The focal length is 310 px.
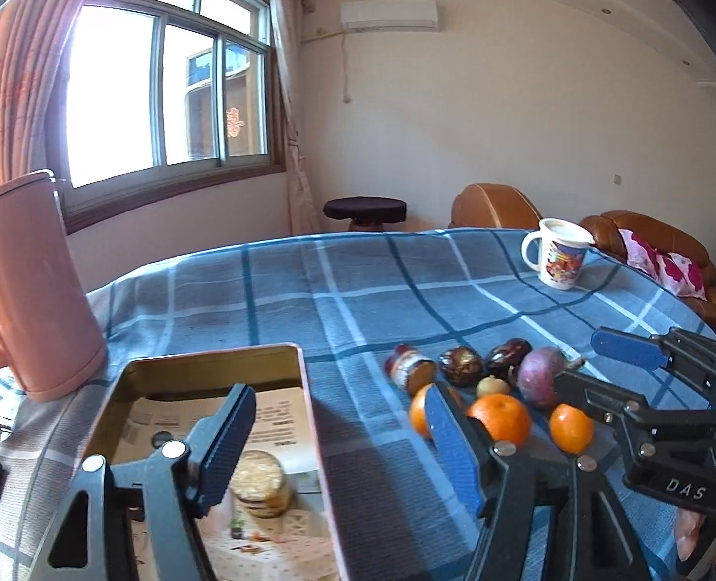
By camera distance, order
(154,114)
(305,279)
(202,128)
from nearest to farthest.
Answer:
(305,279) < (154,114) < (202,128)

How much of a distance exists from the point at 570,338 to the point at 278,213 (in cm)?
219.0

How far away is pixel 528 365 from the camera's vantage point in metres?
0.208

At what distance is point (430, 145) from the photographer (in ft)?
7.250

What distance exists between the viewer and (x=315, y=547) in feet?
0.384

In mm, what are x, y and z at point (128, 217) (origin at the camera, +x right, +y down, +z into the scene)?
(-891, -306, 914)

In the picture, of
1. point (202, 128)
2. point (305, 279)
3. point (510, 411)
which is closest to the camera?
point (510, 411)

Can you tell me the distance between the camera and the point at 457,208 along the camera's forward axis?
1.919 metres

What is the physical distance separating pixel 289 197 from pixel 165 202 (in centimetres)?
129.9

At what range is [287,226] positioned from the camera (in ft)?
7.854

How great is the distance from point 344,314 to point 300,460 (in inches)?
7.19

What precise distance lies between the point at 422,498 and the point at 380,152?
2517 mm

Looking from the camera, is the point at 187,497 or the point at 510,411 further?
the point at 510,411

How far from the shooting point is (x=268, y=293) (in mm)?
352

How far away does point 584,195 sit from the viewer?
2032mm

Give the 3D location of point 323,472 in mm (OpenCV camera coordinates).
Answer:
(-15, 85, 122)

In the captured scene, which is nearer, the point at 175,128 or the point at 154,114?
the point at 154,114

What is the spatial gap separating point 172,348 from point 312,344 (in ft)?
0.497

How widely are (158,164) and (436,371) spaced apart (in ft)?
4.778

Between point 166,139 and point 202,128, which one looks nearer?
point 166,139

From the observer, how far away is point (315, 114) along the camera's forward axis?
2258 mm

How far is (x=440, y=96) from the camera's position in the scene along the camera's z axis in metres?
2.012

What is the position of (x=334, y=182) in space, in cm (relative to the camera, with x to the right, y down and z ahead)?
(-18.8, -93.4, 248.2)
